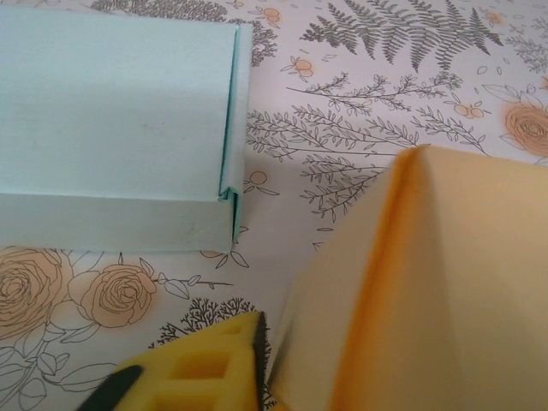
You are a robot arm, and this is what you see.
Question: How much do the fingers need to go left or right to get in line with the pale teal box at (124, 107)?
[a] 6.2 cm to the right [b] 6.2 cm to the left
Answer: b

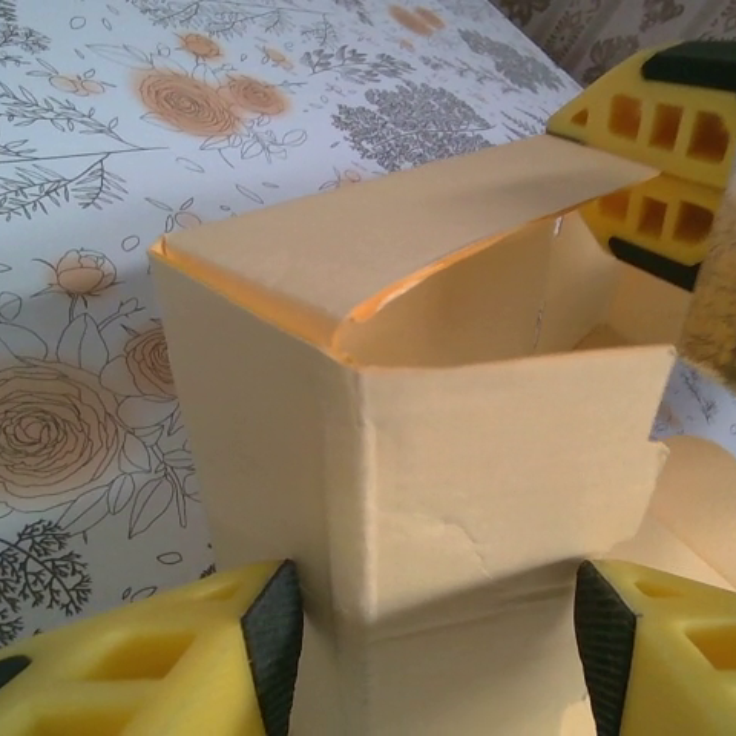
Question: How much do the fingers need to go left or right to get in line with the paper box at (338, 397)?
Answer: 1.2 cm to the left

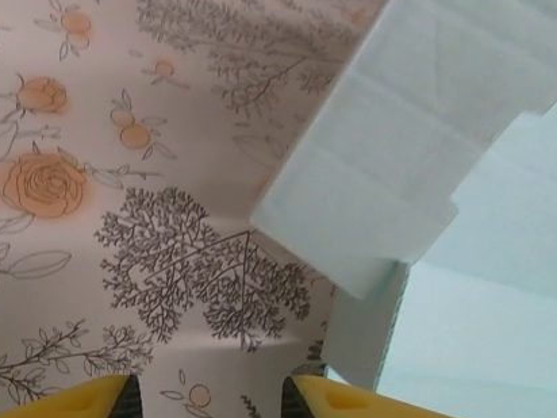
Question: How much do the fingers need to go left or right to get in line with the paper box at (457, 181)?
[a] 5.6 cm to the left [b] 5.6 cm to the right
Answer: b

